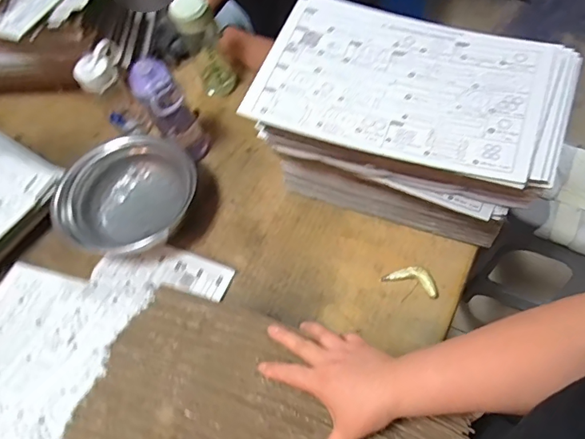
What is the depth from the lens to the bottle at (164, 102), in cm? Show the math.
Edges: (136, 62), (204, 156)
True size across the line of sight: about 21.7 cm
Size in pixels = sqrt((204 - 136)^2 + (156 - 62)^2) = 116 px
Focal length: about 450 px
Depth = focal length * true size / size in pixels = 450 * 21.7 / 116 = 84.2 cm
